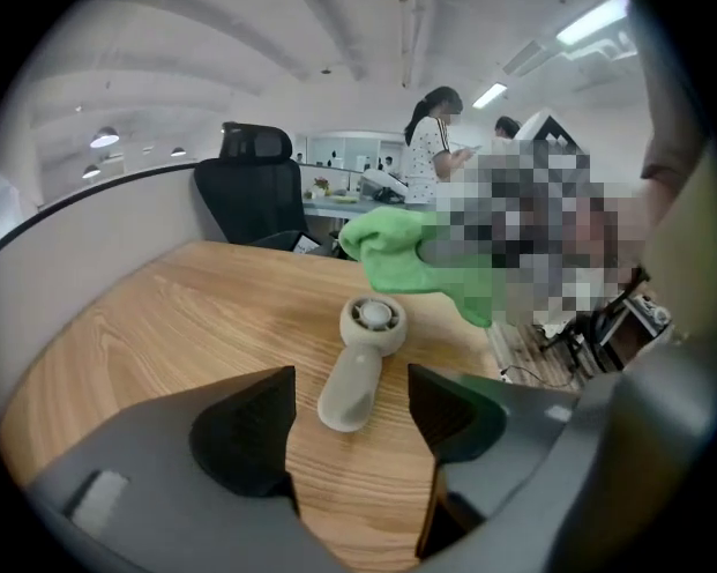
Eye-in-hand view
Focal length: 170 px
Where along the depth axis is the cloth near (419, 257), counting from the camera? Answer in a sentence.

I'd estimate 14.8 cm.

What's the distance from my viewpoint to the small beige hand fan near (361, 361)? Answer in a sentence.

It's 13.9 cm away.

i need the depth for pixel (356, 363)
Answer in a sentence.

Its depth is about 13.8 cm.

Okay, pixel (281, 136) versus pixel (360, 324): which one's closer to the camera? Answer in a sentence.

The nearer one is pixel (360, 324).

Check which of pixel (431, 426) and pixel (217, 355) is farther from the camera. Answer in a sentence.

I think pixel (217, 355).

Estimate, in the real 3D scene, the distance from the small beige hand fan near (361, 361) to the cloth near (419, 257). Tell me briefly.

Roughly 10.3 cm.

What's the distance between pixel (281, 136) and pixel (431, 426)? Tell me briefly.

98.4 cm or so.

